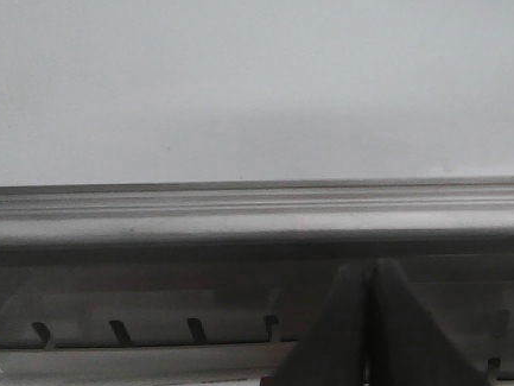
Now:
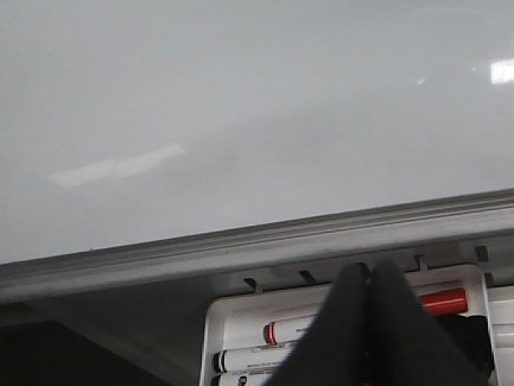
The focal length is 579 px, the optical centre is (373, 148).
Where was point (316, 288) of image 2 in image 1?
[129, 351]
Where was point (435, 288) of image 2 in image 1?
hidden
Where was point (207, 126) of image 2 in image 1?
[12, 41]
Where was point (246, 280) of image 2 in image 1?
[36, 327]
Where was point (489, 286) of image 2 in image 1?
hidden
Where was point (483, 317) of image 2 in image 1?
out of view
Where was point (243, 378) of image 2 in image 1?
out of view
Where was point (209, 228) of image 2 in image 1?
out of view
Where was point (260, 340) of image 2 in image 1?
out of view
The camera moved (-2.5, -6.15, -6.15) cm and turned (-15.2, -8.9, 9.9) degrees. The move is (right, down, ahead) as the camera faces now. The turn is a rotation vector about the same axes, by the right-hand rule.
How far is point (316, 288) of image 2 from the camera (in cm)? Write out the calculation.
Same point in image 1: (129, 351)
Lens distortion: small
With the camera's turn undone = (129, 351) rotated by (15.2, 8.9, -9.9) degrees = (262, 212)
Shift in y = 212 − 288 = -76 px
Pixels from centre = 212 − 148 = 64 px
Depth = (focal length × move down − pixels from centre × move ahead) ÷ shift = (579 × (-6.15) − 64 × (-6.15)) ÷ (-76) = (-3560.85 − (-393.6)) ÷ (-76) = -3167.25 ÷ (-76) = 41.7 cm
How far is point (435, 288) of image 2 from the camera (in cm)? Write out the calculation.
Same point in image 1: hidden, so can't triangulate
Depth ≈ 39.4 cm
